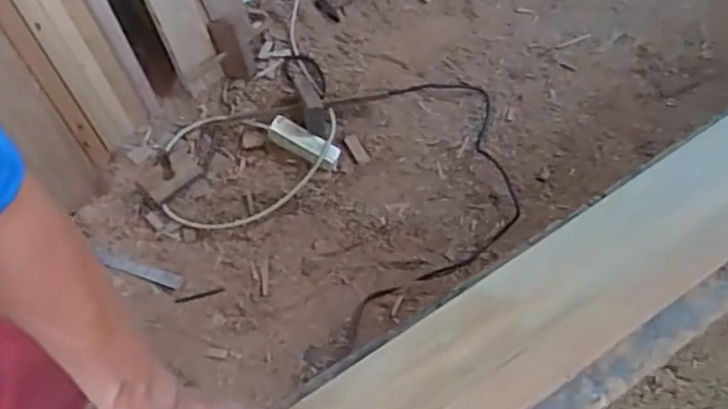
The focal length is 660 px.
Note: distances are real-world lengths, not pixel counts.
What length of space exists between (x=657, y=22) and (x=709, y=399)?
1.010m

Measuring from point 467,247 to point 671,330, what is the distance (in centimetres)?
70.5

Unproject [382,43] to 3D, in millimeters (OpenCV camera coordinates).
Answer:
(45, -388, 1581)

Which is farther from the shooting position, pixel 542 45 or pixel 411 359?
pixel 542 45

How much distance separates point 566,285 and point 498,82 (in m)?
0.976

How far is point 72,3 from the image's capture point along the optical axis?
1217 mm

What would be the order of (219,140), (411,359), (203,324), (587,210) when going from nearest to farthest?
(411,359)
(587,210)
(203,324)
(219,140)

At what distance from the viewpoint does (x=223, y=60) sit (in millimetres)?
1471

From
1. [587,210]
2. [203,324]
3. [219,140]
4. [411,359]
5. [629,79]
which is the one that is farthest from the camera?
[629,79]

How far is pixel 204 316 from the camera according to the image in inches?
51.12

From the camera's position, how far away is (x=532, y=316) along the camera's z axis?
63.6 cm

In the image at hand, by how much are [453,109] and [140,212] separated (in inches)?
28.47

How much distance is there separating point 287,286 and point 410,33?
694 mm

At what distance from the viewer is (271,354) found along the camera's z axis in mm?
1272

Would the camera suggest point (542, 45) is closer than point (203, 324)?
No

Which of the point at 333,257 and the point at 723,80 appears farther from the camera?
the point at 723,80

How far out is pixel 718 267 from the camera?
67.5 cm

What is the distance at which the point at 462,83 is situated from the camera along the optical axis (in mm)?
1532

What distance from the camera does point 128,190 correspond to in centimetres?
137.5

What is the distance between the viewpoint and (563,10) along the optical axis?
1.638m

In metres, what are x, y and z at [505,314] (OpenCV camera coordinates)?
(0.138, 0.107, 0.638)

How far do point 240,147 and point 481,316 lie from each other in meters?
0.898

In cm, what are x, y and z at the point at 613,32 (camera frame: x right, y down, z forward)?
(61.8, -42.7, 162.9)
